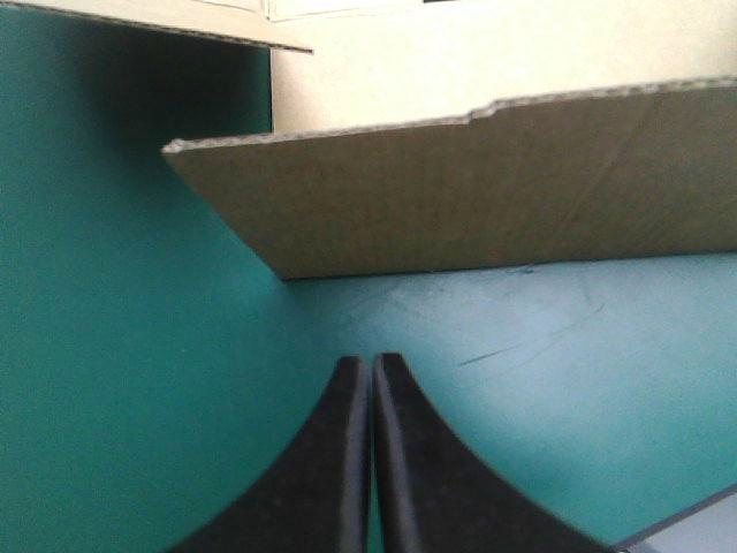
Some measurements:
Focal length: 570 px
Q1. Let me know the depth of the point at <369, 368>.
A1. roughly 17.9 centimeters

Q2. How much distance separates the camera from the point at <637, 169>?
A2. roughly 12.2 centimeters

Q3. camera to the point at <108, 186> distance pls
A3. roughly 21.3 centimeters

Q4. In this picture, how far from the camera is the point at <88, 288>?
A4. roughly 20.6 centimeters

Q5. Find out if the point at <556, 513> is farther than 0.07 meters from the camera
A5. yes

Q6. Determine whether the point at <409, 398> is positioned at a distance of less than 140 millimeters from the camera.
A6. yes

